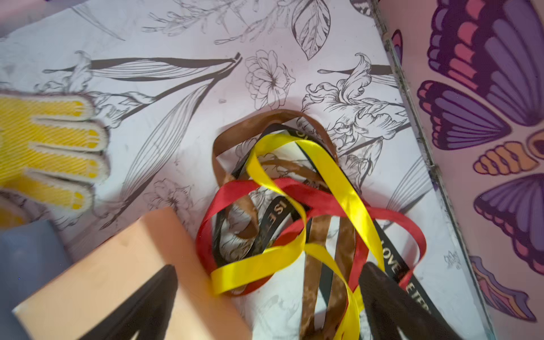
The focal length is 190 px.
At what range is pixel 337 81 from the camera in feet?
0.731

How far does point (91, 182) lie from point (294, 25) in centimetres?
29.0

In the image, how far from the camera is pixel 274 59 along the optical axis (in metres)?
0.223

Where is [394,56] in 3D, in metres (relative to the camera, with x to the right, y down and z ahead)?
(0.175, -0.141, 0.261)

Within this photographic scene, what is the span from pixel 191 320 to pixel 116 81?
24.9cm

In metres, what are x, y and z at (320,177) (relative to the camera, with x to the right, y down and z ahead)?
(0.060, 0.012, 0.214)

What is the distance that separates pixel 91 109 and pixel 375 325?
12.30 inches

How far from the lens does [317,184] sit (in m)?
0.214

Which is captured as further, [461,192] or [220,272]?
[461,192]

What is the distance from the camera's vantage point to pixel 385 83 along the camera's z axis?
22.3cm

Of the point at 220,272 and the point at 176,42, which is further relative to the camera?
the point at 176,42

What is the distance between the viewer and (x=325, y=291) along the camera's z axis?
221mm

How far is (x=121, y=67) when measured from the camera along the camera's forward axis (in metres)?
0.223

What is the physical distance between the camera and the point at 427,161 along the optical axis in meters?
0.269

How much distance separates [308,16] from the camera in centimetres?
22.3

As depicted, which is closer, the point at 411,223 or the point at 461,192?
the point at 411,223

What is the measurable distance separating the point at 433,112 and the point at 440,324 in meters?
0.261

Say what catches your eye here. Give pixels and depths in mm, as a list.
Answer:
- peach box (117, 264): 159 mm
